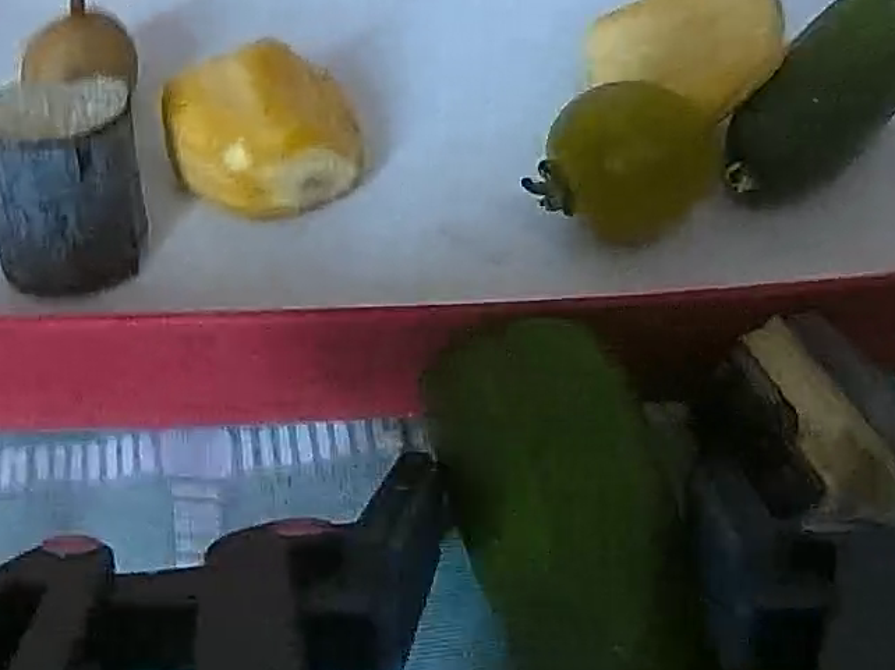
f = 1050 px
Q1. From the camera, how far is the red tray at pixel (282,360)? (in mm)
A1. approximately 167 mm

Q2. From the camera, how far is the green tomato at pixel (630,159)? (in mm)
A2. approximately 217 mm

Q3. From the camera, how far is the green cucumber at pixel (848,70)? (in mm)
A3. approximately 250 mm

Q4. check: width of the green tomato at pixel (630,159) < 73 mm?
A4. yep

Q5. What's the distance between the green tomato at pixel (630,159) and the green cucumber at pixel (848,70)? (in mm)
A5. approximately 70 mm

